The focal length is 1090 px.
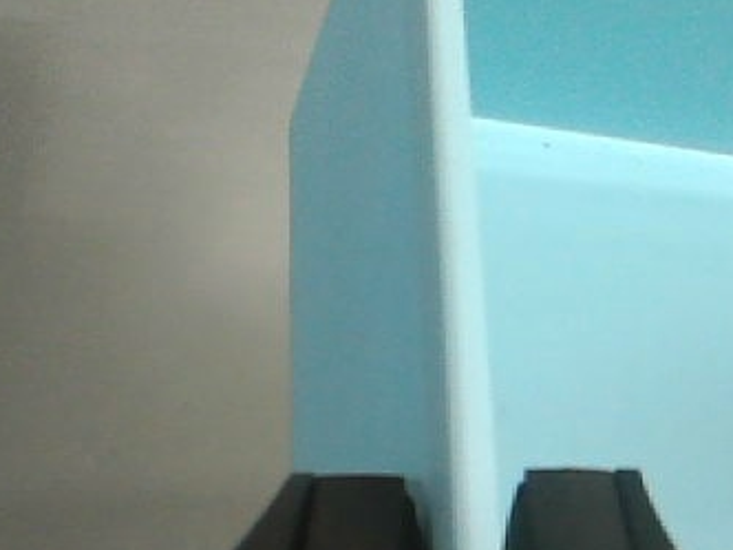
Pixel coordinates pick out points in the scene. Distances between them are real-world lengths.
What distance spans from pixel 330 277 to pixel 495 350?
0.05 meters

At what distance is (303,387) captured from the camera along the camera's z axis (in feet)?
0.65

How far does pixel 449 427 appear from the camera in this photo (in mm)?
110

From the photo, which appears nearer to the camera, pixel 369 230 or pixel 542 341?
pixel 369 230

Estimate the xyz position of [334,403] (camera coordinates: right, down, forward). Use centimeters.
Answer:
(-0.5, 1.9, 16.3)

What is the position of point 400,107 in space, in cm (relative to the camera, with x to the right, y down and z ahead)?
(0.4, -2.0, 13.2)

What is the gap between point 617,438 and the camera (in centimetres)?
20.9

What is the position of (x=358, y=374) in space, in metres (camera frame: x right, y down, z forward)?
(-0.001, 0.013, 0.147)

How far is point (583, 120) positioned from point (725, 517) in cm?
8.7

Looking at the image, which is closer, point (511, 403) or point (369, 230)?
point (369, 230)

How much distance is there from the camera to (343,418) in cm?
15.5

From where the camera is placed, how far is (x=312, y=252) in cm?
19.8

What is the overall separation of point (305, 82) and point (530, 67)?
5.2 centimetres

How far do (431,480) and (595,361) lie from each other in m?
0.11

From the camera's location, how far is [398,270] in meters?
0.13

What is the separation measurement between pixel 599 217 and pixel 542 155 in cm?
1.8

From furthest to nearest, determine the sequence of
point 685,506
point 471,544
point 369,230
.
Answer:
1. point 685,506
2. point 369,230
3. point 471,544

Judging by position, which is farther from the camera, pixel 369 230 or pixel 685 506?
pixel 685 506

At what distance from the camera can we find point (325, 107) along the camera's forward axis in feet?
0.66

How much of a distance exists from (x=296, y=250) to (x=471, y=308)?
0.12 meters

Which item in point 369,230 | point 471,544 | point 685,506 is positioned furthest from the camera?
point 685,506

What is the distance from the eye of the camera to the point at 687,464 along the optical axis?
21.3cm

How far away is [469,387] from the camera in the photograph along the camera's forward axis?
0.365ft
